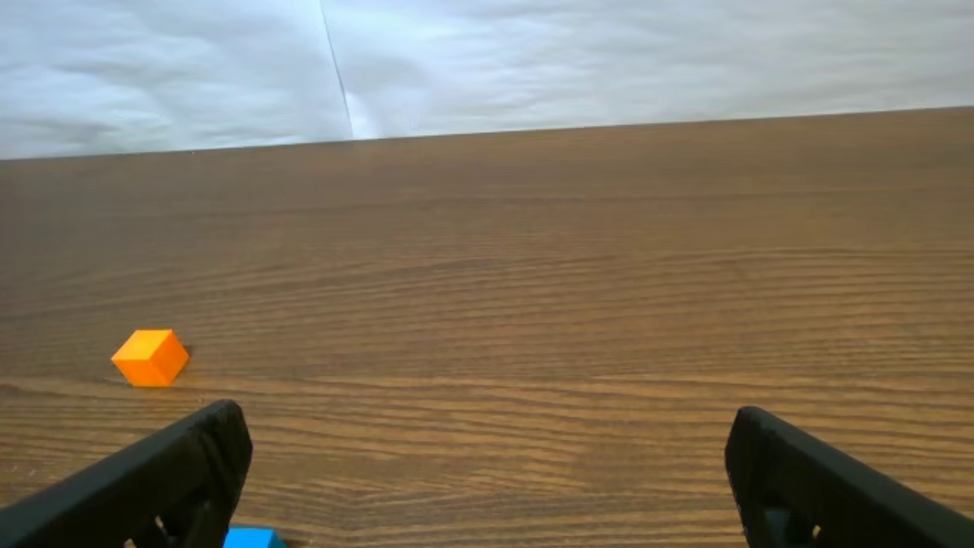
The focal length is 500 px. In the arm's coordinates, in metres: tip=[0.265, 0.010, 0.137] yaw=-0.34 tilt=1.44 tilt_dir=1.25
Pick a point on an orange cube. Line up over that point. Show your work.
Orange cube: pixel (149, 358)
Where the gripper would land: below the picture
Error right in the picture ≈ -0.223 m
Error up in the picture ≈ 0.153 m
Picture right, in the arm's axes = (cos(yaw), sin(yaw)) = (cos(-0.34), sin(-0.34)) = (0.943, -0.333)
Picture up, in the arm's axes = (-sin(yaw), cos(yaw)) = (0.333, 0.943)
Move = error right * picture right + error up * picture up = -0.223 * (0.943, -0.333) + 0.153 * (0.333, 0.943) = (-0.159, 0.219) m
Goal = tip + move = (0.265, 0.010) + (-0.159, 0.219) = (0.106, 0.229) m
Length of the move = sqrt((-0.159)^2 + 0.219^2) = 0.271 m
Lined up to begin with (within 0.02 m)? 0.271 >= 0.02, so no
